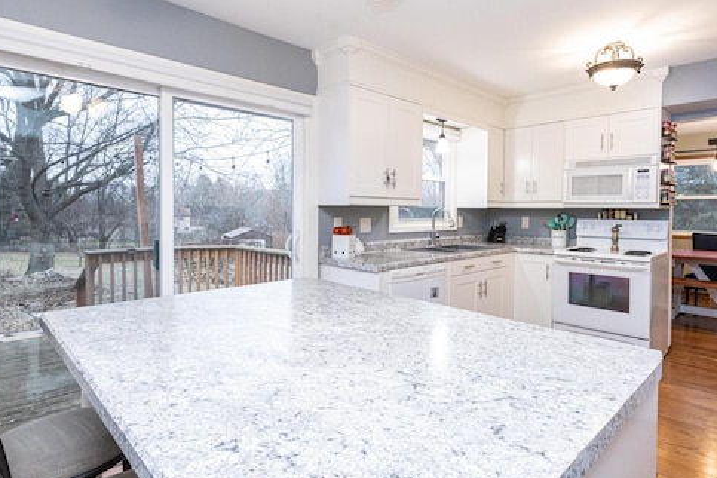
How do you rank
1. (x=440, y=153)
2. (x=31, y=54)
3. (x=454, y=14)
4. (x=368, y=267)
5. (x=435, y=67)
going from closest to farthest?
(x=31, y=54)
(x=454, y=14)
(x=368, y=267)
(x=435, y=67)
(x=440, y=153)

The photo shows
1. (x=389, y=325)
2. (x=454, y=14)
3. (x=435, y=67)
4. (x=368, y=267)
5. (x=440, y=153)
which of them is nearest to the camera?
(x=389, y=325)

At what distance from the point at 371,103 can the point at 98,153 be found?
5.68 ft

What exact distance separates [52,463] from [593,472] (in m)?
1.28

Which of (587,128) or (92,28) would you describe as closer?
(92,28)

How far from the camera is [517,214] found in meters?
4.59

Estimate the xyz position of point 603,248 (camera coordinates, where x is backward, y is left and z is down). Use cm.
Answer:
(-394, -235, 9)

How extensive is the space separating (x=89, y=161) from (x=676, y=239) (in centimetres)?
767

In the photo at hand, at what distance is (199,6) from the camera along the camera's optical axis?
2479 mm

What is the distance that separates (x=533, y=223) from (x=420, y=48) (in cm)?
238

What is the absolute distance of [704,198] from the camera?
20.5ft

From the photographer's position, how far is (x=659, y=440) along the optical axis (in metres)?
2.32

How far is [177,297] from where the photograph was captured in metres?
1.87

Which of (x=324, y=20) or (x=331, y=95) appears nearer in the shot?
(x=324, y=20)

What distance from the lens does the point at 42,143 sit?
2.25m

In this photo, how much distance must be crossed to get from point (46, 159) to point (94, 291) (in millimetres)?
734

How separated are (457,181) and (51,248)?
135 inches

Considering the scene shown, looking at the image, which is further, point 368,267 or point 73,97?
point 368,267

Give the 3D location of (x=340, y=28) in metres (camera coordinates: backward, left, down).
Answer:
(-2.72, 0.11, -1.37)

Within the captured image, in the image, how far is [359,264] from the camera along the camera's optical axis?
293 cm

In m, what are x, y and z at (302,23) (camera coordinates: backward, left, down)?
(-2.65, 0.35, -1.36)

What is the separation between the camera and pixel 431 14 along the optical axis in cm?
245

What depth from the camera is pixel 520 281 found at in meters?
4.01
